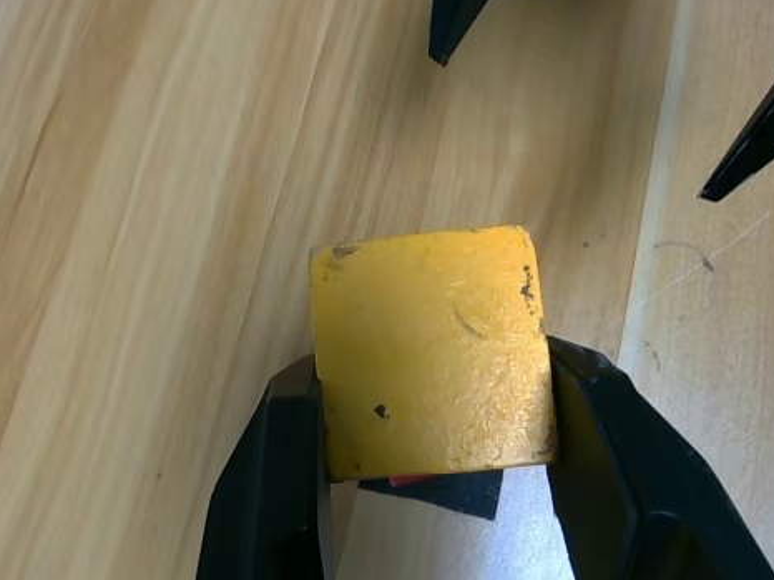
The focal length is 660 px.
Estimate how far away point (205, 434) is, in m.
0.241
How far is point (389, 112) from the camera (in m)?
0.259
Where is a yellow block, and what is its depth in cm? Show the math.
Position in the image: (431, 341)
Endpoints: (421, 235), (443, 472)
Apparent size = sqrt((443 - 421)^2 + (472 - 235)^2) = 238 px
Actual size ≈ 4.1 cm
Depth = focal length * actual size / apparent size = 660 * 4.1 / 238 = 11.4 cm
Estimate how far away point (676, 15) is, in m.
0.253
